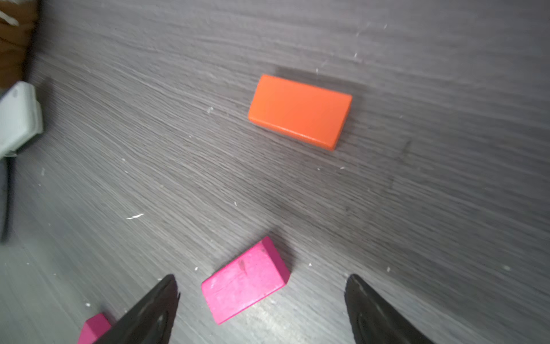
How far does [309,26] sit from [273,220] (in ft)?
0.422

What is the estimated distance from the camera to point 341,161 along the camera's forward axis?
122 mm

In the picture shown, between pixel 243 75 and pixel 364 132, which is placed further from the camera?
pixel 243 75

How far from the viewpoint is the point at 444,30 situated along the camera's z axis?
106mm

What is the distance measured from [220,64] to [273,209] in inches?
4.65

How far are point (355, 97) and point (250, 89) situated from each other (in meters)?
0.075

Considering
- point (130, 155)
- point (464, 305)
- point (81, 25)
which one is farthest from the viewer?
point (81, 25)

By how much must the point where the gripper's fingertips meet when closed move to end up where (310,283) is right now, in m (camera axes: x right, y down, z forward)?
(0.029, 0.016, 0.030)

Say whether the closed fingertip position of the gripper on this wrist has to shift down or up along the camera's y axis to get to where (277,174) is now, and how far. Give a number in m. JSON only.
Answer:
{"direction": "up", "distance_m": 0.050}

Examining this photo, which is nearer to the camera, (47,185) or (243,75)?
(243,75)

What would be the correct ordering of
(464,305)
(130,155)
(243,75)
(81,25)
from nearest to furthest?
(464,305) < (243,75) < (130,155) < (81,25)

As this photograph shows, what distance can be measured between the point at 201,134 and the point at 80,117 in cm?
18.3

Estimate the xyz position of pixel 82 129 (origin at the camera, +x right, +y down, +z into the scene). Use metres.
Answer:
(-0.215, -0.049, 0.227)

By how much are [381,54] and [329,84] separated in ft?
0.107

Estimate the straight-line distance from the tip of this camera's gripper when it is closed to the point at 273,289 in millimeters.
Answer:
29

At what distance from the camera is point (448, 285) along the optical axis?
10.1 cm

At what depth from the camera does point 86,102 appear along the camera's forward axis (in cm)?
22.6

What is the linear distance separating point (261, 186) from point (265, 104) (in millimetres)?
53

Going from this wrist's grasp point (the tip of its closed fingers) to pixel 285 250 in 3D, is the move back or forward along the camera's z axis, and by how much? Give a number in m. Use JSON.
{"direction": "forward", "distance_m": 0.037}

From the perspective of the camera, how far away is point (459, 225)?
10.0cm

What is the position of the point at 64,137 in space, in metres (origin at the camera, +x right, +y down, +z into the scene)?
(-0.253, -0.043, 0.242)

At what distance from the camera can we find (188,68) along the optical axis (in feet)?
0.562

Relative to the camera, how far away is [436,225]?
0.104 metres

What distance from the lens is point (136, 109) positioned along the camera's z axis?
0.194 meters

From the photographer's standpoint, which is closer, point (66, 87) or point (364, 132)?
point (364, 132)

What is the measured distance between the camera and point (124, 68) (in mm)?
204

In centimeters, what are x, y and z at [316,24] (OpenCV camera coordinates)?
(3.5, -9.5, 13.2)
